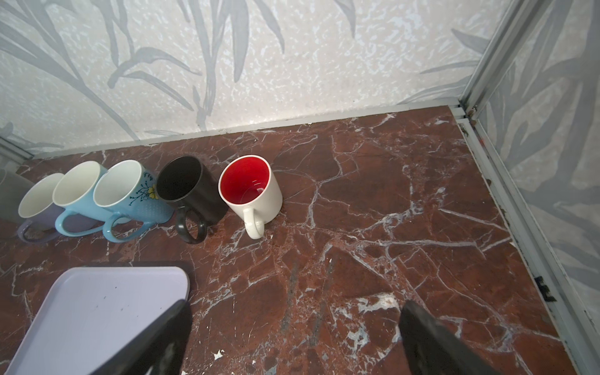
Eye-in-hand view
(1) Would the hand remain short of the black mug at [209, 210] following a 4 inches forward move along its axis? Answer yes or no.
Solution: yes
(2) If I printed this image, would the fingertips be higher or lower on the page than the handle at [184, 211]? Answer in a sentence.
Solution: In the image, the fingertips appear lower than the handle at [184, 211].
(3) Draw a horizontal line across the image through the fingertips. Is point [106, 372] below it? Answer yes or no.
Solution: Yes.
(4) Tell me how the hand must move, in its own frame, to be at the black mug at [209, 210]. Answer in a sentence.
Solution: The TCP reaches the black mug at [209, 210] after a tool-frame translation of 5.3 inches to the left, 4.0 inches down and 9.5 inches forward.
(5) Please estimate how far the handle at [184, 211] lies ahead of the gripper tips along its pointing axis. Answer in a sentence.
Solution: The fingertips would come level with the handle at [184, 211] after a forward move of 8.2 inches.
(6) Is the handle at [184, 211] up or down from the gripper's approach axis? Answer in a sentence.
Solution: For pointing at the handle at [184, 211], the required vertical shift in the tool frame is down.
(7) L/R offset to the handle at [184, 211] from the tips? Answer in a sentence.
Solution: Centering the tool tip on the handle at [184, 211] calls for a sideways translation of 6.2 inches to the left.
